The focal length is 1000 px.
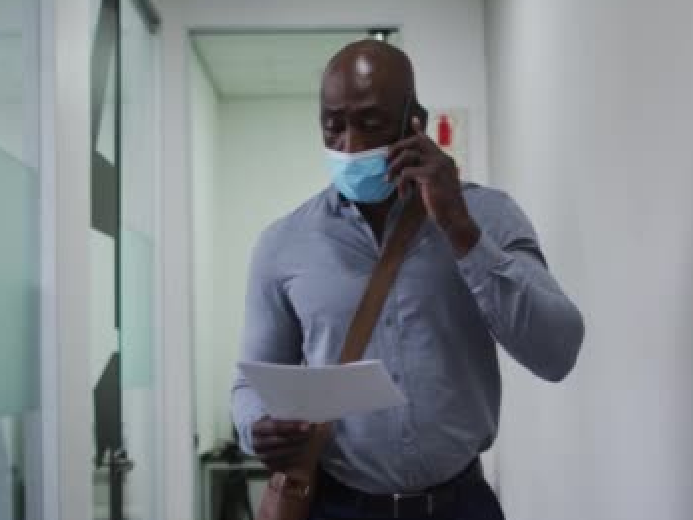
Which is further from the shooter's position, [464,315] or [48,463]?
[48,463]

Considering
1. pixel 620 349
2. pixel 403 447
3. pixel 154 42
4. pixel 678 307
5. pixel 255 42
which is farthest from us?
pixel 255 42

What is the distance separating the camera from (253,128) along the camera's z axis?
6.42 metres

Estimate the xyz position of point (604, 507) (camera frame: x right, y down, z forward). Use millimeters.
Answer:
(587, 562, 2255)

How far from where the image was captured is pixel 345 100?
1431 mm

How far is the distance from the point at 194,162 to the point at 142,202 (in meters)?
0.90

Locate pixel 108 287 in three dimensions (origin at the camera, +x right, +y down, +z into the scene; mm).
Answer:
(-768, 90, 3303)

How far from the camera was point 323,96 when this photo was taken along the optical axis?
1481 millimetres

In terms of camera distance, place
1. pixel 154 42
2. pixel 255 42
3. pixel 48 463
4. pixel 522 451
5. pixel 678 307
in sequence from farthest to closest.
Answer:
pixel 255 42 > pixel 154 42 > pixel 522 451 > pixel 48 463 > pixel 678 307

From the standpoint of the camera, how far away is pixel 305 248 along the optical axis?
1.46 metres

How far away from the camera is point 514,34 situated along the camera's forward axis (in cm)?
346

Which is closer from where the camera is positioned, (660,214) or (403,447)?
(403,447)

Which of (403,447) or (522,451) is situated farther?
(522,451)

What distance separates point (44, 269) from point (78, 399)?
15.3 inches

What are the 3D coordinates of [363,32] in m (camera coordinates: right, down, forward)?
(0.08, -1.00, 4.43)

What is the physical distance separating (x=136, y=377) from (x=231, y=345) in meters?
2.53

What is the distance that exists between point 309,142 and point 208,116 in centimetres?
89

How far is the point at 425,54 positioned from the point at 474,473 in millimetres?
3091

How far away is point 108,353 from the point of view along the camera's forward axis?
10.8 feet

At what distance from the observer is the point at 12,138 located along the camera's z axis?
7.66 feet

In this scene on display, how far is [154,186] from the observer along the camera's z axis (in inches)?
163

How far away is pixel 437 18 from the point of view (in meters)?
4.29

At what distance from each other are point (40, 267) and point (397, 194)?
4.25 ft
